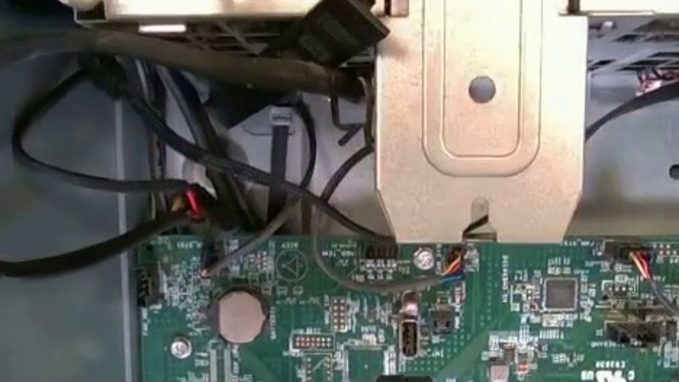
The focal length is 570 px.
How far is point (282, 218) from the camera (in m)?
0.227
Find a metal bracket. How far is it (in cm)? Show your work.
Position in the image: (480, 122)
Endpoints: (379, 56), (585, 56)
Size in the image = 585 - 379 = 206 px
Actual size ≈ 4.7 cm
Distance = focal length × actual size / size in the image = 570 × 4.7 / 206 = 13.0 cm
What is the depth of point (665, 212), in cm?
22.7
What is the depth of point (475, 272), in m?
0.218
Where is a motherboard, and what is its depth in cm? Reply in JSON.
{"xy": [552, 342], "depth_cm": 21.9}
